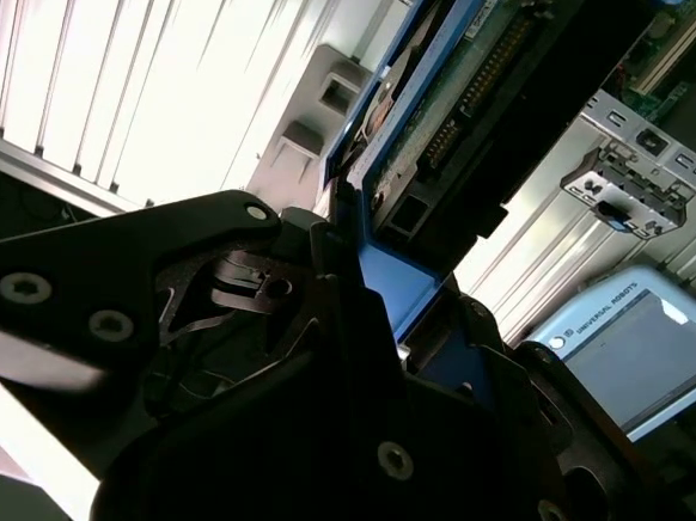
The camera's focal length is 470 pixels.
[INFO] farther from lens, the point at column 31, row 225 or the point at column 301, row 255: The point at column 31, row 225.
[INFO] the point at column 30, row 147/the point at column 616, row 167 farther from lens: The point at column 30, row 147.
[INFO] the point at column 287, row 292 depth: 4 inches.
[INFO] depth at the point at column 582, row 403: 4 inches.
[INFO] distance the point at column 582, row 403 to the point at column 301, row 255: 3 inches.
